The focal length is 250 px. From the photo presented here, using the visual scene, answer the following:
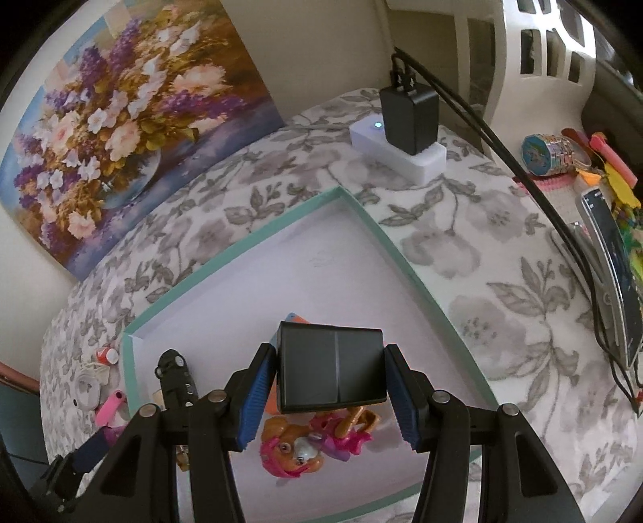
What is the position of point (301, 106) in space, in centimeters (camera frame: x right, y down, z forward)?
(-4.6, -33.5, 38.0)

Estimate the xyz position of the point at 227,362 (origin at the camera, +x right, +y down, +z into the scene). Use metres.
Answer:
(-0.087, 0.069, 0.197)

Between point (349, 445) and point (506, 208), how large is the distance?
0.811ft

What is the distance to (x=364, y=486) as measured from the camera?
0.429 feet

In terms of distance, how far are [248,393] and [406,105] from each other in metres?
0.227

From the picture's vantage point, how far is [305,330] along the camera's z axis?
11.0cm

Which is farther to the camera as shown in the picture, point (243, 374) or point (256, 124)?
point (256, 124)

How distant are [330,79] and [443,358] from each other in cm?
49.4

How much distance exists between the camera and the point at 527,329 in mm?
145

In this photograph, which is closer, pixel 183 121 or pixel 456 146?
pixel 456 146

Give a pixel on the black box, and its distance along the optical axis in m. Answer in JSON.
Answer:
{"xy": [332, 370], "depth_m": 0.106}

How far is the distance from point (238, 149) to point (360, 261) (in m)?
0.308

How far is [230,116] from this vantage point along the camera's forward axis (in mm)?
305

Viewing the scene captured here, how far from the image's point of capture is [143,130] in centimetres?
25.7

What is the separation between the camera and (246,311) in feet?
0.698

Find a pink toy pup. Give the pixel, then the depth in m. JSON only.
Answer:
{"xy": [291, 453], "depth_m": 0.125}

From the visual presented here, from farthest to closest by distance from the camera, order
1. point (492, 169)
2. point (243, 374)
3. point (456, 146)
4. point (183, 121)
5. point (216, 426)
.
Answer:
point (183, 121) > point (456, 146) > point (492, 169) > point (243, 374) > point (216, 426)

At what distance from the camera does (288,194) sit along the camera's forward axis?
0.875 feet

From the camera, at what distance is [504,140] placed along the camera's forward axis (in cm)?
21.4
